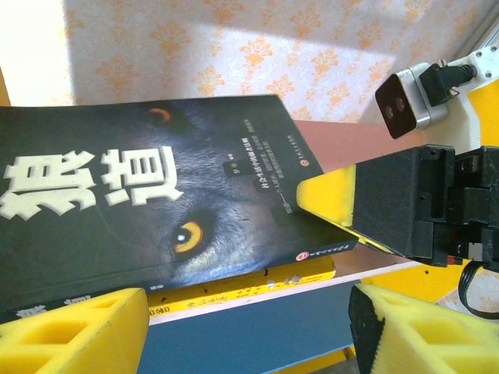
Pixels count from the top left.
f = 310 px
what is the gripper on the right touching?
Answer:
a black book
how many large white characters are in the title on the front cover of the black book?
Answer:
two
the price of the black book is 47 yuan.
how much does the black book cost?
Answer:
the black book costs 47 yuan.
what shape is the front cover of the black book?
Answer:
rectangular
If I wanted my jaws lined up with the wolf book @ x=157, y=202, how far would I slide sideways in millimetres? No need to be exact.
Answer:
53 millimetres to the left
